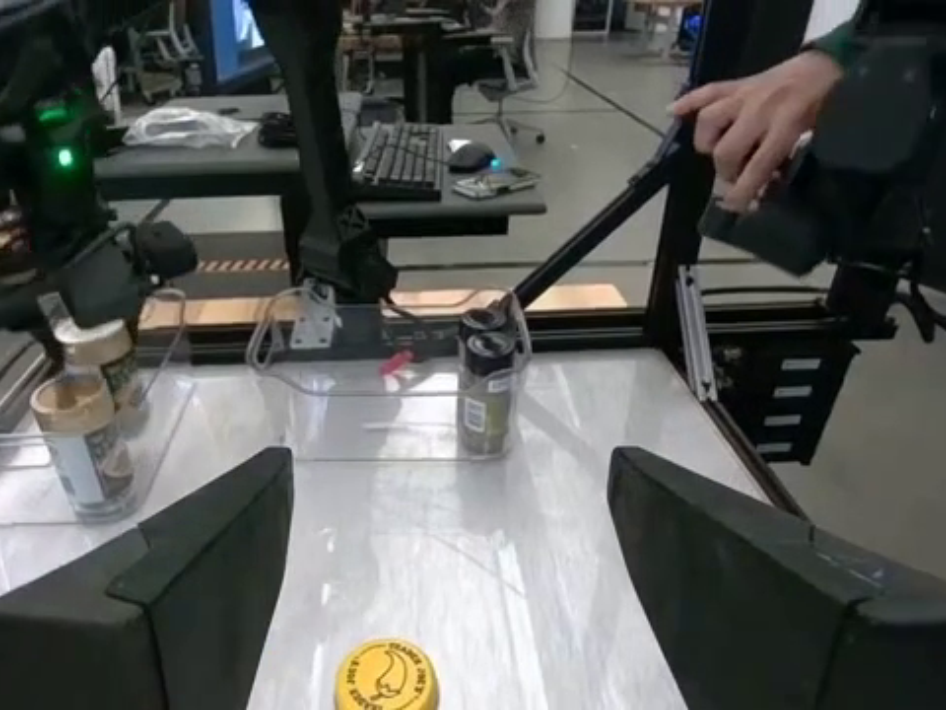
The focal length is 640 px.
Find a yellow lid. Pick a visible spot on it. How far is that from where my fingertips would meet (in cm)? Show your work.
Where the fingertips would meet: at (455, 472), depth ≈ 11.0 cm
Yellow lid: at (387, 681), depth ≈ 30.2 cm
Forward = object depth − fingertip depth = 30.2 − 11.0 = 19.2 cm
Right of the fingertips ≈ -1.4 cm
Down from the fingertips ≈ 13.3 cm
Total distance = √(forward² + right² + down²) = √(19.2² + (-1.4)² + 13.3²) = 23.4 cm
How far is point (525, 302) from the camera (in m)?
0.750
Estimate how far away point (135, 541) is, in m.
0.072
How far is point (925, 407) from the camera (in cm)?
215.7
